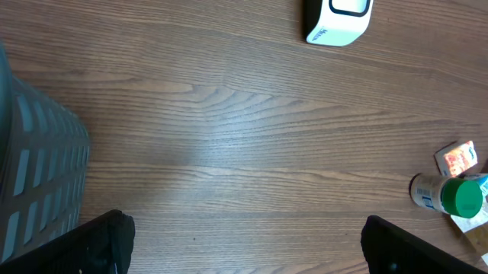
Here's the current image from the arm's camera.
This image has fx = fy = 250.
* **fingertip plane to the grey slatted basket at (44, 144):** 81 millimetres
* **end effector lateral offset to the grey slatted basket at (44, 144):** left by 140 millimetres
